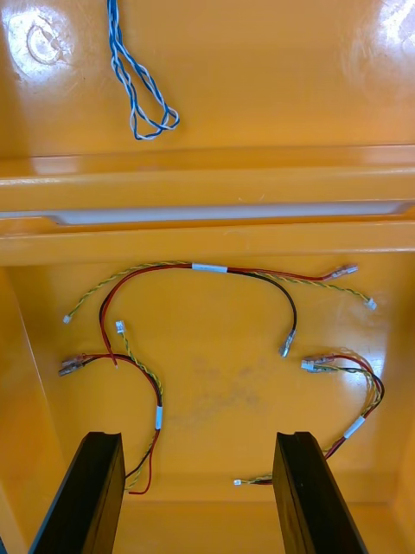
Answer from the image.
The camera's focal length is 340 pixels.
Operator: distance from the spot at (284, 294) to the spot at (271, 466)? Give it in meters. Round it. Digits only.
Robot: 0.17
Operator: distance from the spot at (217, 421) to the spot at (30, 106)? Give it in meters. Round it. Digits only.
Robot: 0.26
Operator: distance from the spot at (240, 240) to the spot at (318, 125)? Give it in meters. Round it. Digits only.
Robot: 0.09
Operator: What depth would a depth sensor at the camera report for the spot at (284, 294)? Give it in meters. Round it. Digits only.
Robot: 0.23
Operator: What distance is the spot at (217, 421) from the camera at? Give it in meters. Round it. Digits only.
Robot: 0.28
Operator: What depth does the camera see the spot at (240, 240) at? Give it in meters. Round it. Digits only.
Robot: 0.15
Operator: I'd like the distance from the camera to the spot at (318, 125). Give it in meters. Round it. Digits only.
Robot: 0.19
Operator: I want the one farther from the camera, the spot at (271, 466) or the spot at (30, 106).
Robot: spot at (271, 466)
